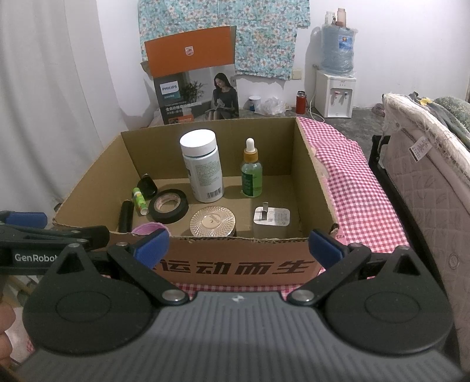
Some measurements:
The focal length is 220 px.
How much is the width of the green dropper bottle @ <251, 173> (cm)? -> I'd say 3.3 centimeters.
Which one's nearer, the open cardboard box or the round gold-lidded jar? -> Pretty sure it's the open cardboard box.
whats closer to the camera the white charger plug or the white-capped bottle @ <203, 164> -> The white charger plug is nearer.
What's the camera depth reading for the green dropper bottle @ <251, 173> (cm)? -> Somewhere near 33.0 centimeters.
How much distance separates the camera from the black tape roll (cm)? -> The depth is 35.5 centimeters.
